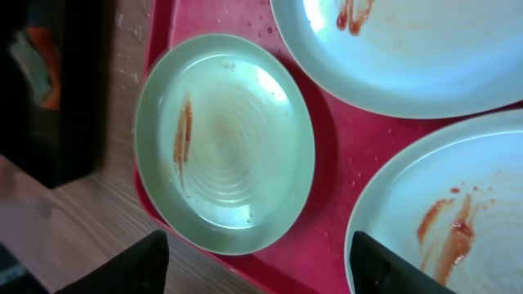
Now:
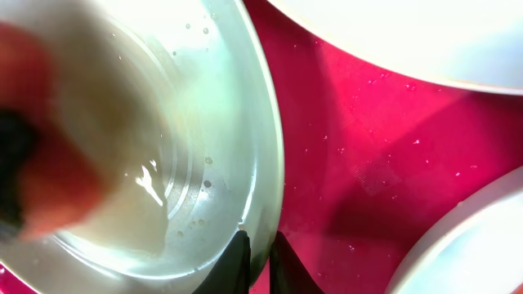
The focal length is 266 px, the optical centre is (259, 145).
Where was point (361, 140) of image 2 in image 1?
[361, 125]
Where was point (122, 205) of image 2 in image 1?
[231, 146]
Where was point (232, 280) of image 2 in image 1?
on the gripper
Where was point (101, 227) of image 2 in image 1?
[214, 158]
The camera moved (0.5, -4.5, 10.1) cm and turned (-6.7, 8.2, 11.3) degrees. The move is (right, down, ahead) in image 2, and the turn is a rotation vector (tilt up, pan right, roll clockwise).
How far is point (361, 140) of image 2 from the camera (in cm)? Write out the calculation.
Match in image 1: (361, 125)
Lens distortion: small
With the camera's turn undone = (361, 125) rotated by (6.7, -8.2, -11.3) degrees = (312, 79)
Shift in y = 79 - 140 = -61 px
Pixels from centre = 79 - 145 = -66 px
Depth = (focal length · move down - pixels from centre · move ahead) / shift = (266 · (-4.5) - (-66) · 10.1) / (-61) = (-1197 - (-666.6)) / (-61) = -530.4 / (-61) = 8.7 cm
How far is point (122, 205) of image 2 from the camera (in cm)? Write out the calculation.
Match in image 1: (231, 146)
Lens distortion: small
With the camera's turn undone = (231, 146) rotated by (6.7, -8.2, -11.3) degrees = (189, 124)
Shift in y = 124 - 205 = -81 px
Pixels from centre = 124 - 145 = -21 px
Depth = (focal length · move down - pixels from centre · move ahead) / shift = (266 · (-4.5) - (-21) · 10.1) / (-81) = (-1197 - (-212.1)) / (-81) = -984.9 / (-81) = 12.2 cm
